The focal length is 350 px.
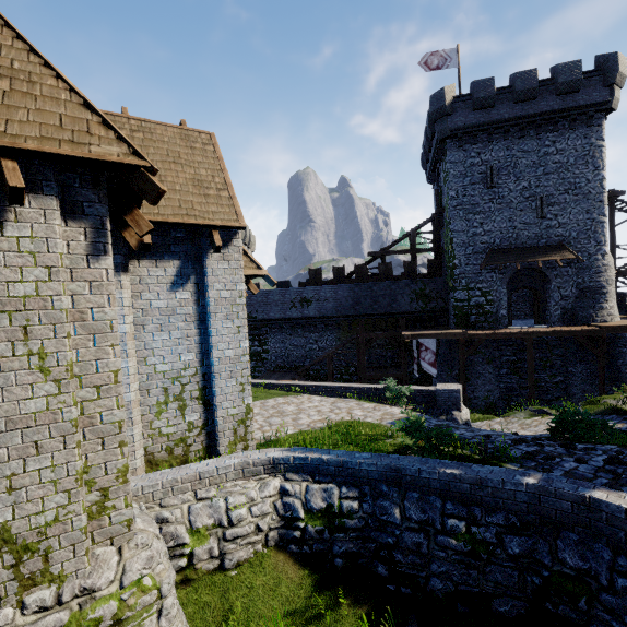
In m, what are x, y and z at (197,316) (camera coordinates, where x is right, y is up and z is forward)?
(-2.89, -0.08, 8.63)

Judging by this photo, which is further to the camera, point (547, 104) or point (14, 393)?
point (547, 104)

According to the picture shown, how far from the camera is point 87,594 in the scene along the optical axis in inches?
182

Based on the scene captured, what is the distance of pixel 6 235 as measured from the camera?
432 centimetres

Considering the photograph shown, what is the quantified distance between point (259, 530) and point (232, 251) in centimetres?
629

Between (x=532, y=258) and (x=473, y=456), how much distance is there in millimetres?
20631

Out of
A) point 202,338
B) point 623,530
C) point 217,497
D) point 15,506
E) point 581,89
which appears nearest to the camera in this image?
point 15,506

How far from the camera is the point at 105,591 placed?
4.69 meters

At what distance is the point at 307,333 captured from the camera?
3035cm

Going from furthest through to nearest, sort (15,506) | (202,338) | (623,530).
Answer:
1. (202,338)
2. (623,530)
3. (15,506)

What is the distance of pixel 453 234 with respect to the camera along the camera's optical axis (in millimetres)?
25889

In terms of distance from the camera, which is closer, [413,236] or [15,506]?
[15,506]

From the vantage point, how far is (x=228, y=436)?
28.8 ft

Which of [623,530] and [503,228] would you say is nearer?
[623,530]

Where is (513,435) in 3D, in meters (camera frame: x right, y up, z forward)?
(5.84, -3.57, 10.18)

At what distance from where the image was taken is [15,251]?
14.3ft

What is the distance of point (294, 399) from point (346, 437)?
4908 millimetres

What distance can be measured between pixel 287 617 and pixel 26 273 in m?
6.99

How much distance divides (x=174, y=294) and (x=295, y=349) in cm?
2254

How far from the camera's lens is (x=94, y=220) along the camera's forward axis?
196 inches

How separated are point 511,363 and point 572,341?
413 cm

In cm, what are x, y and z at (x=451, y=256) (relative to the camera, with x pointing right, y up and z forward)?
(1020, 421, 2609)

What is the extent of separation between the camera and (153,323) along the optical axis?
811 centimetres
